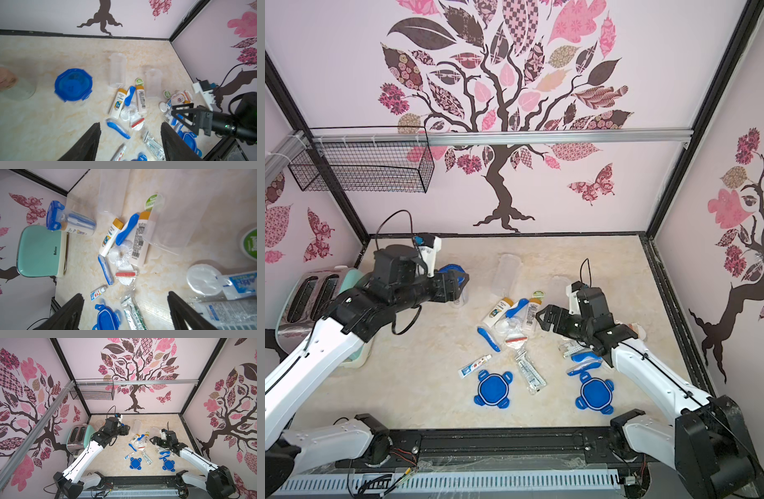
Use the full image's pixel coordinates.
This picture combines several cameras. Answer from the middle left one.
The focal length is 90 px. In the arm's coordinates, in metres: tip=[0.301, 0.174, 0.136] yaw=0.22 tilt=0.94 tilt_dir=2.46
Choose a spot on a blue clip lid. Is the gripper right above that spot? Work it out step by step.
Blue clip lid: pixel (55, 215)
Where the gripper would land: (163, 284)
Offset right in the picture ≈ -0.240 m
Offset up in the picture ≈ 0.164 m
Picture right, in the arm's axes = (cos(yaw), sin(yaw)) = (cos(0.22), sin(0.22)) = (0.976, 0.218)
Picture up, in the arm's axes = (-sin(yaw), cos(yaw)) = (-0.218, 0.976)
Move = offset right * picture right + offset up * picture up = -0.240 * (0.976, 0.218) + 0.164 * (-0.218, 0.976) = (-0.270, 0.108) m
Goal = tip + move = (0.301, 0.174) + (-0.270, 0.108) = (0.031, 0.282) m
Distance to move = sqrt((-0.270)^2 + 0.108^2) = 0.291 m
Lined up (within 0.02 m)? 0.291 >= 0.02, so no
